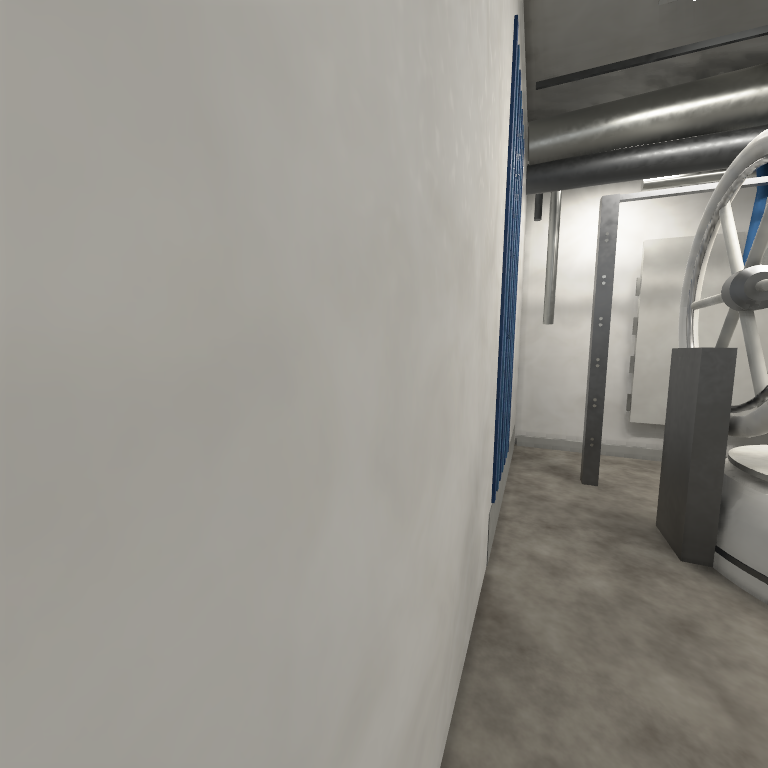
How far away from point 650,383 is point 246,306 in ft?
14.621

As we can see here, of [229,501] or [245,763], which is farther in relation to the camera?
[245,763]

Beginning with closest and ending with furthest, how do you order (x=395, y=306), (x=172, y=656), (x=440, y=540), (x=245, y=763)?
(x=172, y=656) < (x=245, y=763) < (x=395, y=306) < (x=440, y=540)

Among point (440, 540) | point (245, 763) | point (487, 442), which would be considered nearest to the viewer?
point (245, 763)

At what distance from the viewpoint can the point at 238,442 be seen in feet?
0.777

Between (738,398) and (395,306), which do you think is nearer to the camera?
(395,306)

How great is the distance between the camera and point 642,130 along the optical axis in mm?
2702

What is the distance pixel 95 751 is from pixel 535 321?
4.522 m

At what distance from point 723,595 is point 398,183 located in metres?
2.332

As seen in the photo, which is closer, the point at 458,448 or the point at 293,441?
the point at 293,441

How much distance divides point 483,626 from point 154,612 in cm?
162.5

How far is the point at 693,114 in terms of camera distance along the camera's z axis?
258.1cm

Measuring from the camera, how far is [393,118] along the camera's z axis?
1.459 ft

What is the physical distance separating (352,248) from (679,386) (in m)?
2.467

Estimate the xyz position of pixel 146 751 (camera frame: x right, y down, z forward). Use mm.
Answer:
(-124, 192, 189)

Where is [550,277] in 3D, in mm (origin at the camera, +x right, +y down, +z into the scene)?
(1613, -1032, 3495)

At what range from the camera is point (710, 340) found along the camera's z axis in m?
3.478

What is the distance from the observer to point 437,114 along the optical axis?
0.620 meters

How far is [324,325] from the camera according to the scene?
32.5 cm

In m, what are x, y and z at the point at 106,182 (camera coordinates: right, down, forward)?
(-0.121, -0.088, 0.157)

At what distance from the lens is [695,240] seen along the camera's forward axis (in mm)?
2423

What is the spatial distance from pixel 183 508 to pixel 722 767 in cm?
161.1

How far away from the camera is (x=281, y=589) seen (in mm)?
287
